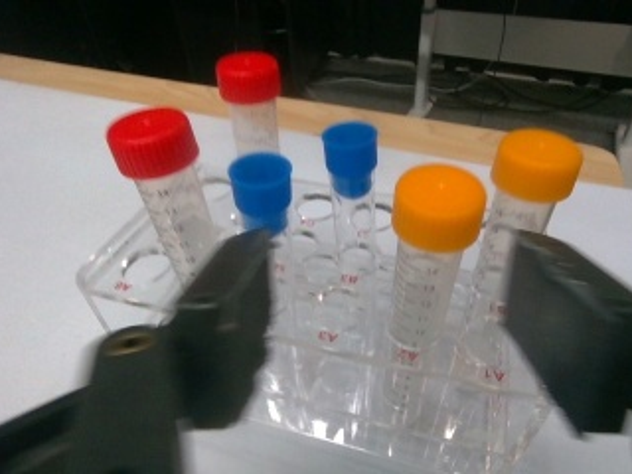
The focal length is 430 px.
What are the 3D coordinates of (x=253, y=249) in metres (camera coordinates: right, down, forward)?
(-0.012, 0.003, 0.087)

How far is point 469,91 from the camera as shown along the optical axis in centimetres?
183.3

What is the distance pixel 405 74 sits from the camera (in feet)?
6.63

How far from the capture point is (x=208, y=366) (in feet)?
0.23

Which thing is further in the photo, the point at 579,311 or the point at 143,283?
the point at 143,283

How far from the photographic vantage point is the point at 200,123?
0.39 metres

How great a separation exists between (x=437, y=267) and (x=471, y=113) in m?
1.77

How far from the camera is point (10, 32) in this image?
1.32 metres

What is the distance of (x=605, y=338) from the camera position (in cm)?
6.1

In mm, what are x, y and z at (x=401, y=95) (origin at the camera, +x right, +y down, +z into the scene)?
(376, -616, 1847)

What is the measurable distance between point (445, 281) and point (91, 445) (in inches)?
3.31

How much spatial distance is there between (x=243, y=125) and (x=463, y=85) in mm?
1929

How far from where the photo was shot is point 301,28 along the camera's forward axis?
167.3 cm

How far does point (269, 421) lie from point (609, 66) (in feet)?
5.37

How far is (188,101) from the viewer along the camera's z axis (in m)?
0.48

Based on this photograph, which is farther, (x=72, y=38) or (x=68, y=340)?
(x=72, y=38)

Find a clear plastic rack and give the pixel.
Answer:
[113, 287]

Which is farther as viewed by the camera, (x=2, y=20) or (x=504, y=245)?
(x=2, y=20)
